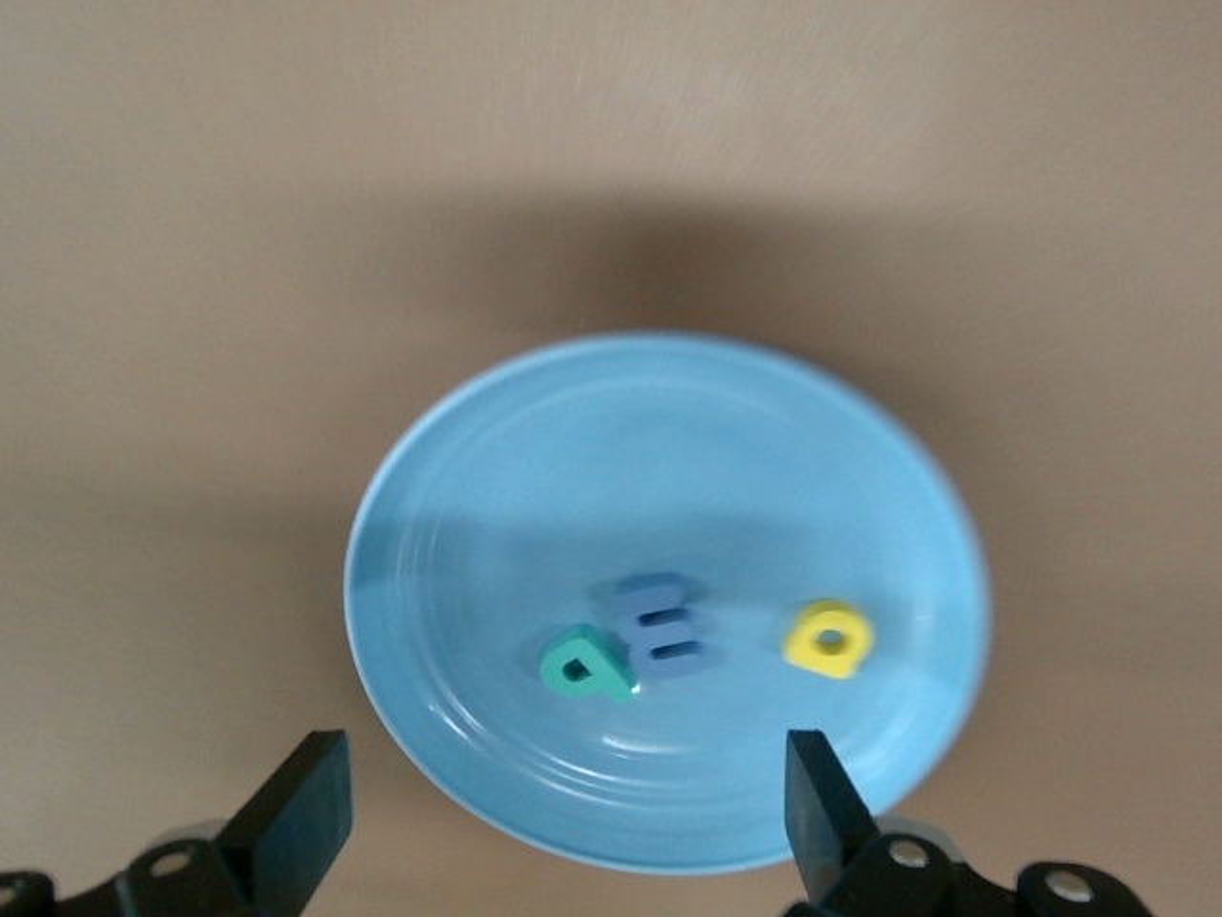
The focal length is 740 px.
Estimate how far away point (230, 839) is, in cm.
11.4
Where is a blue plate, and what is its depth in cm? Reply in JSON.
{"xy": [715, 463], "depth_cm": 22.9}
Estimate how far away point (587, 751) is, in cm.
27.3
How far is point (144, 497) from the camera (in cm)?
25.9
